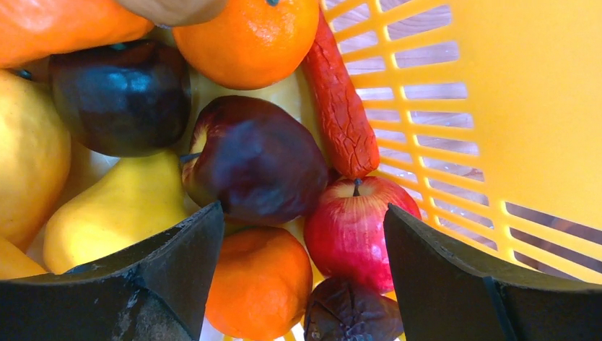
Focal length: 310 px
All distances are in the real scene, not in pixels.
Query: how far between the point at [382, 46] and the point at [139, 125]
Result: ~5.2 in
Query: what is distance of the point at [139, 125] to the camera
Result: ~5.8 in
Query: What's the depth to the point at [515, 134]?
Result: ~5.0 in
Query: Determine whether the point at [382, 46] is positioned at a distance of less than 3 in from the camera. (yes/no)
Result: No
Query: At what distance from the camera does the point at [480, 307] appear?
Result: ~2.6 in
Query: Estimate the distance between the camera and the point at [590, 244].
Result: ~4.7 in
